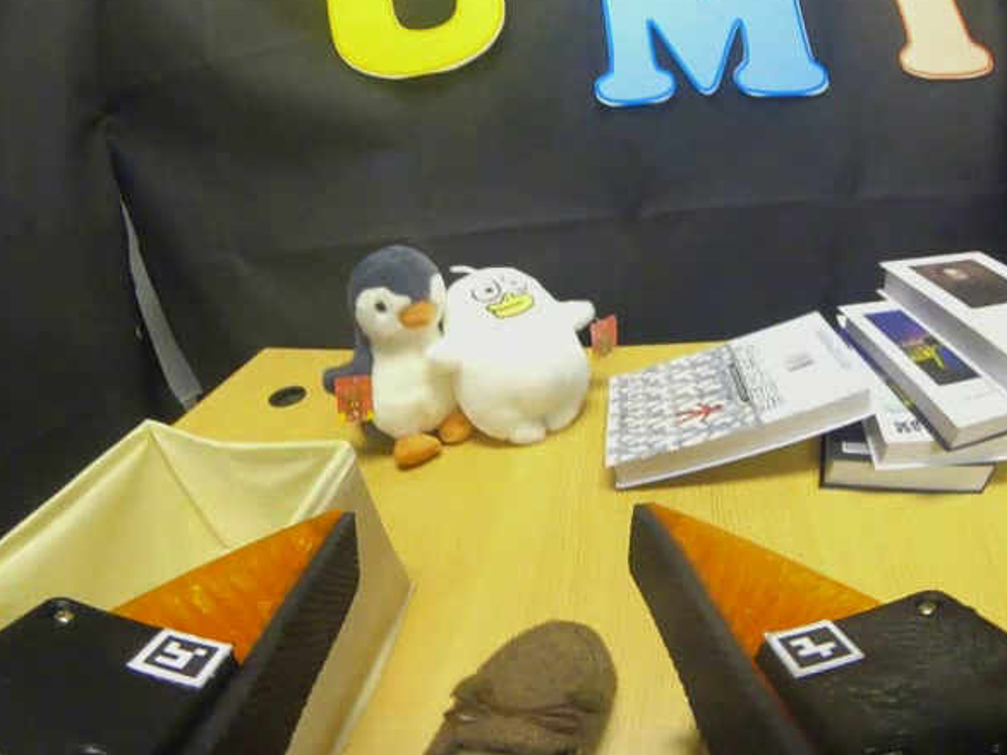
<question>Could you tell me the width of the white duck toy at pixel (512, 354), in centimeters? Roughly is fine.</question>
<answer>Measured across, the white duck toy at pixel (512, 354) comes to 16 cm.</answer>
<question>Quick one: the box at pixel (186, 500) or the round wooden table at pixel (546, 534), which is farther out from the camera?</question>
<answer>Looking at the round wooden table at pixel (546, 534) and the box at pixel (186, 500), the one further back is the round wooden table.</answer>
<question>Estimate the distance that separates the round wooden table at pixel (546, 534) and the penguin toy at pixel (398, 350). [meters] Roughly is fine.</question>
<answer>A straight line from the round wooden table at pixel (546, 534) to the penguin toy at pixel (398, 350) would be 0.25 m long.</answer>
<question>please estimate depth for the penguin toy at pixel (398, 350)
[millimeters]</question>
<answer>The range from the camera to the penguin toy at pixel (398, 350) is 555 mm.</answer>
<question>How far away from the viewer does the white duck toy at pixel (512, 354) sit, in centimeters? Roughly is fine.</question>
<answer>In camera coordinates, the white duck toy at pixel (512, 354) has a depth of 55 cm.</answer>
